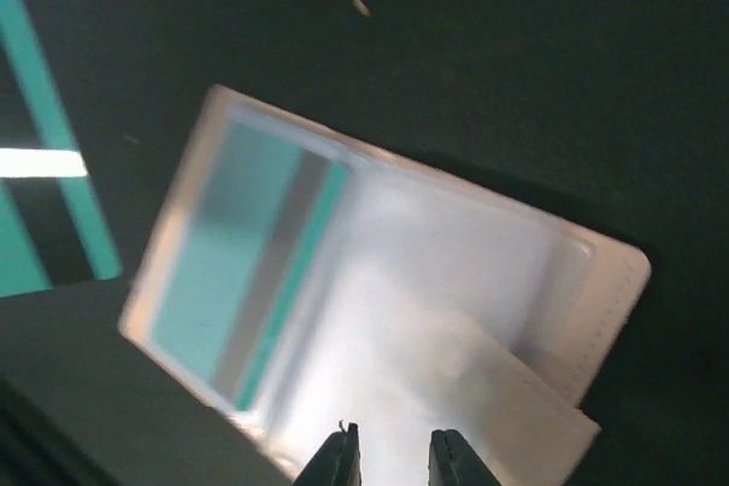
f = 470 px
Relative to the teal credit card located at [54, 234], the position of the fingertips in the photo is lower.
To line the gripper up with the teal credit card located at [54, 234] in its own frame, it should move 8.3 cm left and 3.4 cm up.
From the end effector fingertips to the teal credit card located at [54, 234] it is 9.6 cm.
